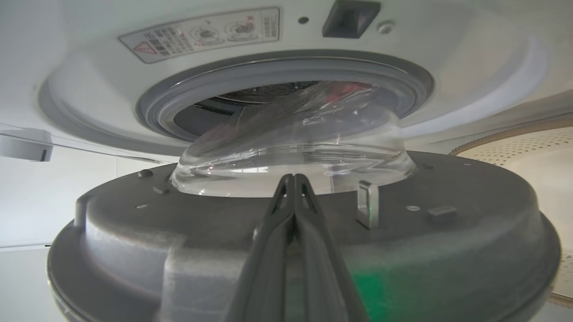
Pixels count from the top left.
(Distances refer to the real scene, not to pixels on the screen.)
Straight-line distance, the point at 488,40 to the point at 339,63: 7.9 cm.
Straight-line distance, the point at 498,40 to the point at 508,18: 1.8 cm.
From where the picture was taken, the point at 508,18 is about 9.4 cm away.
